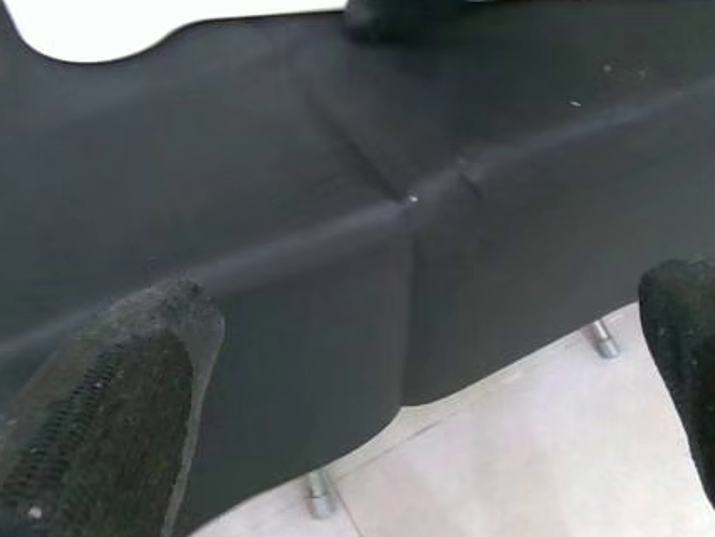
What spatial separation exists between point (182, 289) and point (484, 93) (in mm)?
222

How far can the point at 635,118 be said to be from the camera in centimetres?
27.9

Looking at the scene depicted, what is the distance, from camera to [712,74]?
11.45 inches

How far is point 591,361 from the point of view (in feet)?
3.43

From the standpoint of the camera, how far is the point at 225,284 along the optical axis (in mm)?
233

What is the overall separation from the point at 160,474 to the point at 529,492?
929mm

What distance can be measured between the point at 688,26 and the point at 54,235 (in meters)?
0.29

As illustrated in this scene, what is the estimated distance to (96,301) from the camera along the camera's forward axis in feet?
0.74

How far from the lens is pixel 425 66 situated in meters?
0.30

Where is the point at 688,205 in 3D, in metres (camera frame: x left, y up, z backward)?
(-0.157, 0.030, -0.315)

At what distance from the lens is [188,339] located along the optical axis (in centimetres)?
8.8

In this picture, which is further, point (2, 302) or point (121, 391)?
point (2, 302)

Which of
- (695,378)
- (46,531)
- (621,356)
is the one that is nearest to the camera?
(46,531)

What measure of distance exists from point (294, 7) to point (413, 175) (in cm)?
10.2

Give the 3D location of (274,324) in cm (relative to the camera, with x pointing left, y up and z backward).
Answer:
(2.9, -1.9, -24.3)

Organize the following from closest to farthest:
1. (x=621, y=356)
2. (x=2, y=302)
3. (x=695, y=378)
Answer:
1. (x=695, y=378)
2. (x=2, y=302)
3. (x=621, y=356)

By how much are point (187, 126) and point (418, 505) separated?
754 millimetres

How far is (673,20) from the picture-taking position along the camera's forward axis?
12.34 inches

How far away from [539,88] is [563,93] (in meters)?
0.01

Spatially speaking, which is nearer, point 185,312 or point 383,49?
point 185,312

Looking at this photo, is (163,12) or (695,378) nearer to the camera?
(695,378)

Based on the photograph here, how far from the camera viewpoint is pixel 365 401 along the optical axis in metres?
0.29

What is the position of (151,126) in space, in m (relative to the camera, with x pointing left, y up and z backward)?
(0.082, 0.057, -0.274)
